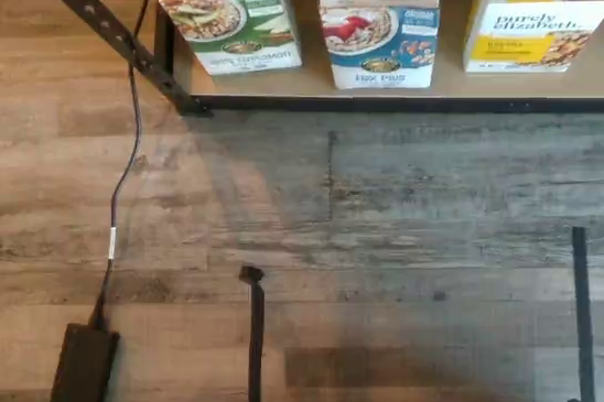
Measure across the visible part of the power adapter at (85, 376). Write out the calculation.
Actual size ≈ 7.8 cm
Edges: (56, 370), (107, 382)
Size in the image = √((107 - 56)² + (382 - 370)²) = 52 px
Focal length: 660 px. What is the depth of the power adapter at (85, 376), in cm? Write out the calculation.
Distance = focal length × actual size / size in the image = 660 × 7.8 / 52 = 99.0 cm
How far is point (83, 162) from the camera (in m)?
0.98
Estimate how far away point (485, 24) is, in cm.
72.9
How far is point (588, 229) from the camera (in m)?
0.93
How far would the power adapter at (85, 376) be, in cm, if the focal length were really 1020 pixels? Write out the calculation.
Distance = focal length × actual size / size in the image = 1020 × 7.8 / 52 = 153.0 cm
